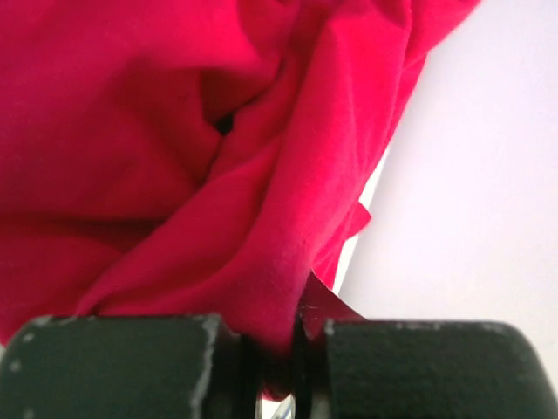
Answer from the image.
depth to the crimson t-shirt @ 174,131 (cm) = 9.5
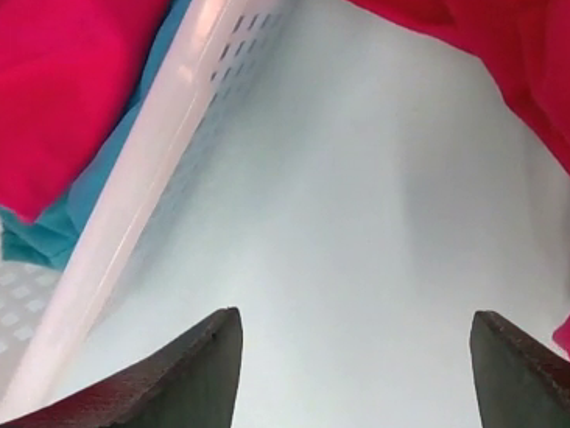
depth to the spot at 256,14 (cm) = 20.2
